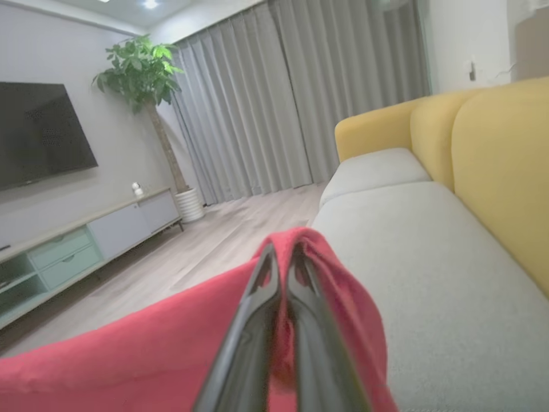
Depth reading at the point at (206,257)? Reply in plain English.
The camera is 7.0 feet from the point at (206,257).

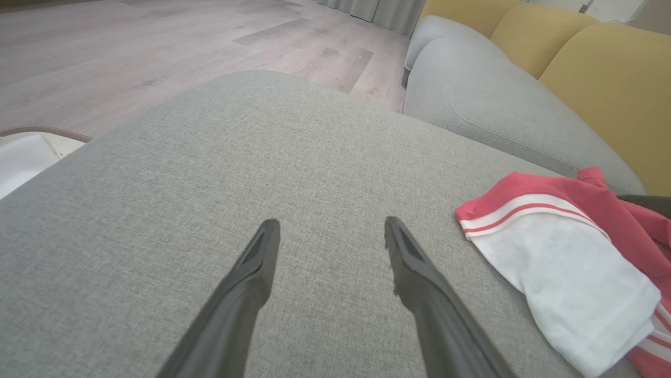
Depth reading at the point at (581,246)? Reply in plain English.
The camera is 0.6 feet from the point at (581,246).

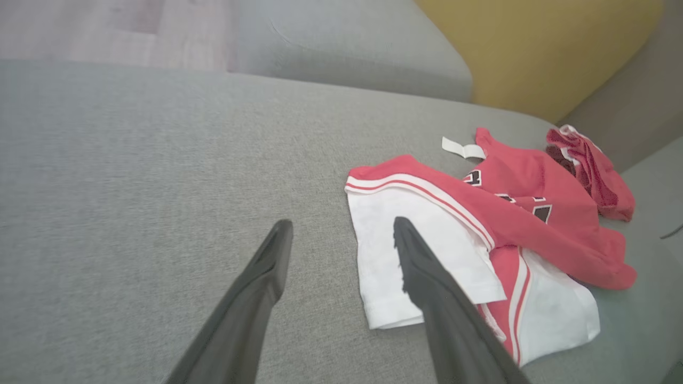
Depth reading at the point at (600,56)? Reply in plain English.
The camera is 1.9 feet from the point at (600,56).

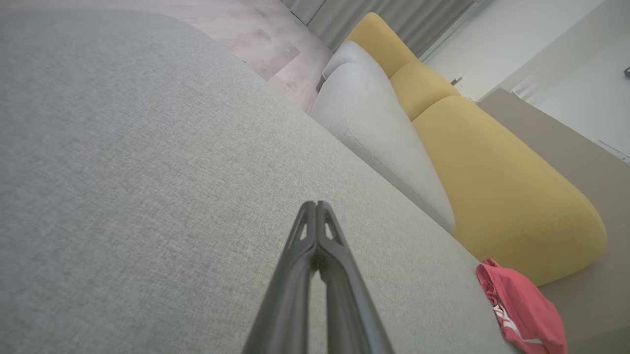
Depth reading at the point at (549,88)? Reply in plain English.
The camera is 5.1 feet from the point at (549,88).

